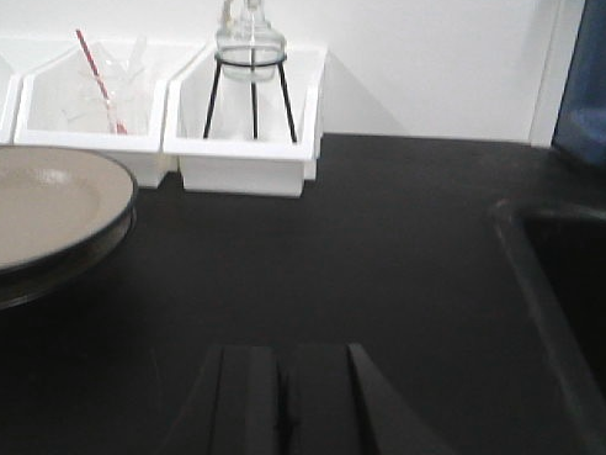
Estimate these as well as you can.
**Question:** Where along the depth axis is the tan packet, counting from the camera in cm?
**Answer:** Not in this picture.

